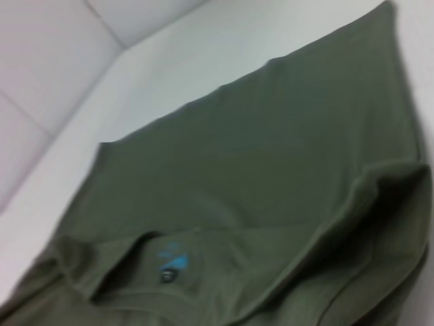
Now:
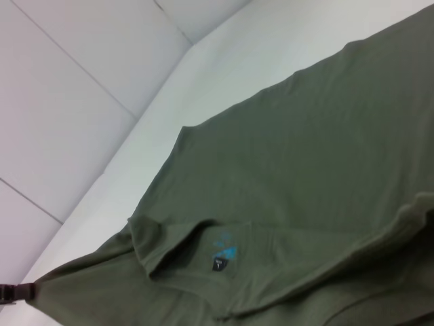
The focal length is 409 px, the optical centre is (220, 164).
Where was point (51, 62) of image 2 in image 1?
out of view
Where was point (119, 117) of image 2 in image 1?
[28, 136]
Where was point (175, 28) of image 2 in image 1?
[106, 29]
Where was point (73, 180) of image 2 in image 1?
out of view
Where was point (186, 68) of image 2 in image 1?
[115, 81]
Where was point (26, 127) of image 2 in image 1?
out of view
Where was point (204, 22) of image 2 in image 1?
[140, 26]
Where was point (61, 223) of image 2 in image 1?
out of view
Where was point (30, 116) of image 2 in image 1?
out of view
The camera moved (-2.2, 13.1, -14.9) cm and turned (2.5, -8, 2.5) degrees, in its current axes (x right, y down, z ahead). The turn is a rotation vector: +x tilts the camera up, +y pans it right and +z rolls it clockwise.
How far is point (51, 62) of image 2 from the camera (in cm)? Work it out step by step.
In image 1: out of view, so can't triangulate
Estimated depth: about 109.5 cm
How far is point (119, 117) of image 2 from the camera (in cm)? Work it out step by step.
In image 1: (28, 136)
Lens distortion: small
With the camera's turn undone = (28, 136) rotated by (-2.5, 8, -2.5) degrees = (93, 162)
Disparity in y = 162 - 117 = 45 px
Pixels from centre = 162 - 164 = -2 px
Depth = (focal length * move down - pixels from centre * move ahead) / disparity = (409 * 13.1 - (-2) * (-14.9)) / 45 = (5357.9 - 29.8) / 45 = 5328.1 / 45 = 118.4 cm
